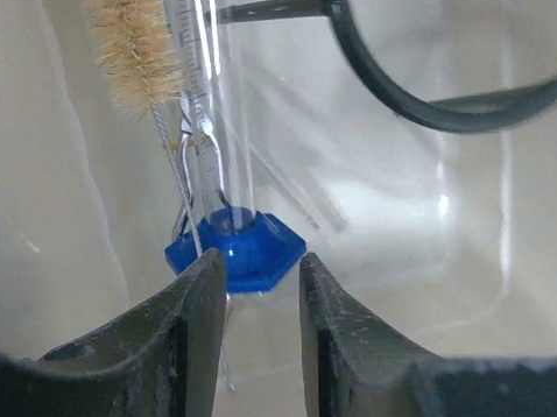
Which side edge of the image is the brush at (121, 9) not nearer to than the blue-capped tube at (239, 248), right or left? right
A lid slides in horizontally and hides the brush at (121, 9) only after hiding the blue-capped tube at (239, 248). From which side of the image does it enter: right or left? right
